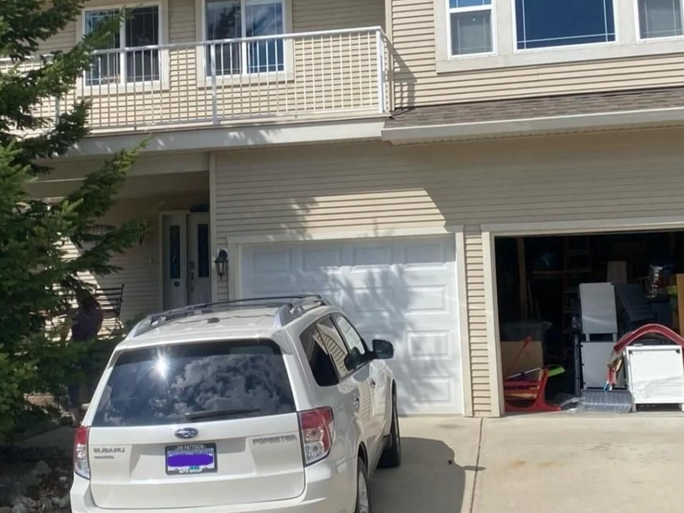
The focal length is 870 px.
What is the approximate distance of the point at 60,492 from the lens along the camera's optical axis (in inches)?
324

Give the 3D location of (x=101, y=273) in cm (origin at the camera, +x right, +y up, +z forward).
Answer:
(-255, -18, 918)

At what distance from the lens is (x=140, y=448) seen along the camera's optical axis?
524 centimetres

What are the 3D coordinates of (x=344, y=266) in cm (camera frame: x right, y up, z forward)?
(3, -12, 1163)

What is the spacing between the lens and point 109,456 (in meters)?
5.29

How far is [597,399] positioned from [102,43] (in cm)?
745

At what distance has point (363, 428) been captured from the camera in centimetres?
652

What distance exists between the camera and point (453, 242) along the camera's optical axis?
11.3 meters

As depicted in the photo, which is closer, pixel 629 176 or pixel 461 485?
pixel 461 485

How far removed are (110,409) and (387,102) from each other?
22.2 feet

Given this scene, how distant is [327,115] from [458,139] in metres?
1.70

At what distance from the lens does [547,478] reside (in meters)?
7.90

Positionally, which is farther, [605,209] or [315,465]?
[605,209]

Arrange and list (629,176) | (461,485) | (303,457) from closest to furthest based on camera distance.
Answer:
(303,457), (461,485), (629,176)

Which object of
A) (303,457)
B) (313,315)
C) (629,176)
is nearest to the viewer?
(303,457)

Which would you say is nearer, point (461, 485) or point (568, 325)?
point (461, 485)

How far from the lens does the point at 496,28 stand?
36.8 ft

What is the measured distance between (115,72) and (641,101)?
7.52 meters

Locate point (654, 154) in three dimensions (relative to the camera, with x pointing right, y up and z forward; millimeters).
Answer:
(3830, 1261, 10752)

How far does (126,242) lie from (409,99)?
4.39m

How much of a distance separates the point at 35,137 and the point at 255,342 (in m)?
5.32

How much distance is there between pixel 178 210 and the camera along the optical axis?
14.2m

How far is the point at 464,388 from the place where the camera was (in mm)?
11155
